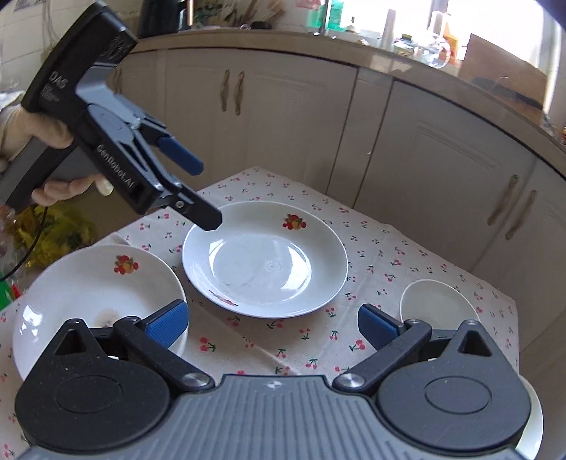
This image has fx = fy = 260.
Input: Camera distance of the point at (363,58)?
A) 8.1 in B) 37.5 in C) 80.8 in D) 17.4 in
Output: D)
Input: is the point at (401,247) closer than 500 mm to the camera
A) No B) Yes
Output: B)
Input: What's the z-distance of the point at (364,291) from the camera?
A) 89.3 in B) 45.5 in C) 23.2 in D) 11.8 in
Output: D)
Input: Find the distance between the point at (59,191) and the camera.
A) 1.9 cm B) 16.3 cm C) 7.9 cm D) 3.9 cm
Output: B)
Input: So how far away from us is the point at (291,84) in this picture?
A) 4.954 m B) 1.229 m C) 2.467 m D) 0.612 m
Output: D)
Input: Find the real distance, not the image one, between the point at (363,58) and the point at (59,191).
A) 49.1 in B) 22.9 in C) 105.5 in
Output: B)
